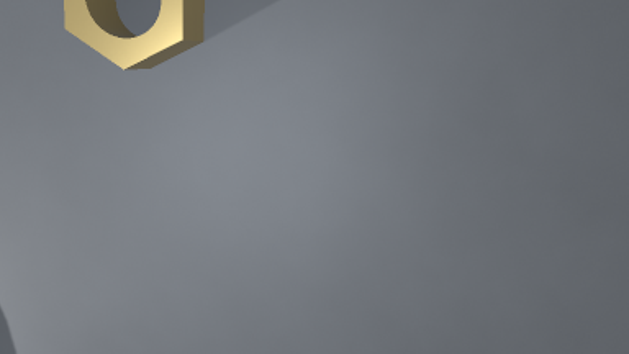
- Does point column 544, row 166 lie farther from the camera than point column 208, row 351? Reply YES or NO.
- NO
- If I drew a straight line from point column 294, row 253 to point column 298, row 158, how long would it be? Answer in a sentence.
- It comes to 37 millimeters.
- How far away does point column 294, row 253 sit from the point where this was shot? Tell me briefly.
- 232 millimeters, roughly.
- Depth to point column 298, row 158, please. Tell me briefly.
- Approximately 225 millimeters.
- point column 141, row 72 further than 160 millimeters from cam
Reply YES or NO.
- YES
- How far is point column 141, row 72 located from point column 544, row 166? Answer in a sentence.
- It comes to 148 millimeters.
